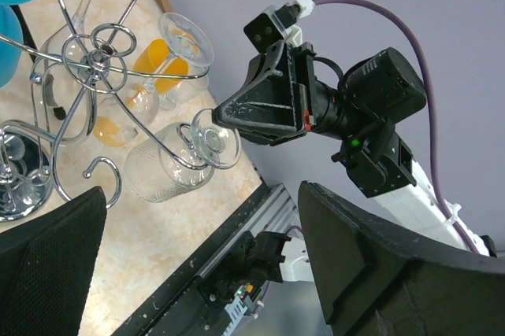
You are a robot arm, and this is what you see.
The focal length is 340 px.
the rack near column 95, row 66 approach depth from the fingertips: 14.9 cm
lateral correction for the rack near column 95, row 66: Left
